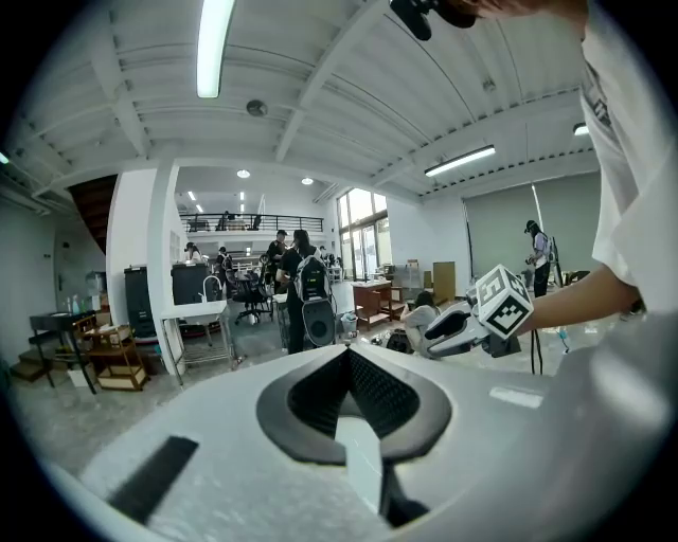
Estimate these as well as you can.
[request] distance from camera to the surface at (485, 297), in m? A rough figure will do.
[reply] 0.20 m.
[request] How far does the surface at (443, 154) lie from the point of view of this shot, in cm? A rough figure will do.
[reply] 196 cm.
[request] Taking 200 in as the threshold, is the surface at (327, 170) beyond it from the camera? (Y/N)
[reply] N.
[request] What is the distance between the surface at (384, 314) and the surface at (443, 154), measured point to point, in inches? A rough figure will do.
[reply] 115 in.
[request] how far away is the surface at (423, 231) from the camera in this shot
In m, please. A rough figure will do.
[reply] 4.23 m.
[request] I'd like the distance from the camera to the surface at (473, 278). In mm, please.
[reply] 3337 mm.
